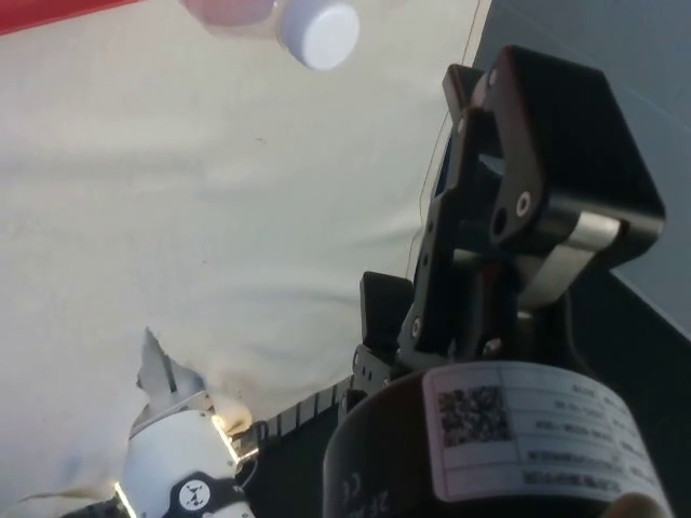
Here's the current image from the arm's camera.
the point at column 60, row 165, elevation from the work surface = 0 inches.
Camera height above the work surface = 17 inches.
